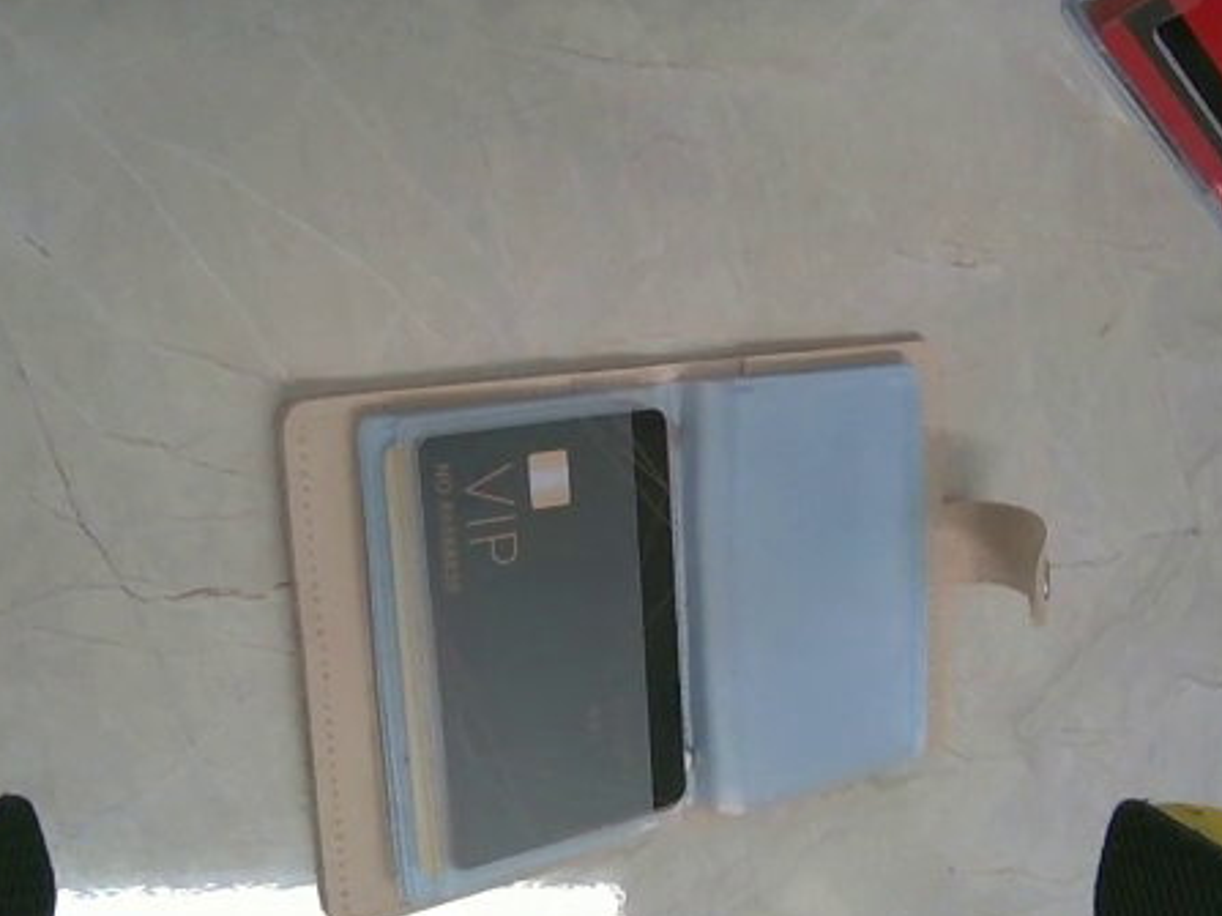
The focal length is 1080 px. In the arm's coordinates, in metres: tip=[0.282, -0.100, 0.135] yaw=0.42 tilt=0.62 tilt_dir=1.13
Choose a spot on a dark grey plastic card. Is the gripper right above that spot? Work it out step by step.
Dark grey plastic card: at (548, 630)
Going straight down, the gripper lands at: (260, 609)
Error right in the image ~ 0.054 m
Error up in the image ~ -0.008 m
Image right, in the arm's axes = (cos(yaw), sin(yaw)) = (cos(0.42), sin(0.42)) = (0.913, 0.408)
Image up, in the arm's axes = (-sin(yaw), cos(yaw)) = (-0.408, 0.913)
Move = error right * image right + error up * image up = 0.054 * (0.913, 0.408) + (-0.008) * (-0.408, 0.913) = (0.053, 0.015) m
Target = tip + move = (0.282, -0.100) + (0.053, 0.015) = (0.335, -0.085) m
Distance to move = sqrt(0.053**2 + 0.015**2) = 0.055 m
Lined up (within 0.02 m)? 0.055 >= 0.02, so no
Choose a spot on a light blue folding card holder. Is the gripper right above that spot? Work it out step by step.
Light blue folding card holder: at (799, 589)
Going straight down, the gripper lands at: (260, 609)
Error right in the image ~ 0.116 m
Error up in the image ~ -0.006 m
Image right, in the arm's axes = (cos(yaw), sin(yaw)) = (cos(0.42), sin(0.42)) = (0.913, 0.408)
Image up, in the arm's axes = (-sin(yaw), cos(yaw)) = (-0.408, 0.913)
Move = error right * image right + error up * image up = 0.116 * (0.913, 0.408) + (-0.006) * (-0.408, 0.913) = (0.108, 0.042) m
Target = tip + move = (0.282, -0.100) + (0.108, 0.042) = (0.390, -0.058) m
Distance to move = sqrt(0.108**2 + 0.042**2) = 0.116 m
Lined up (within 0.02 m)? 0.116 >= 0.02, so no
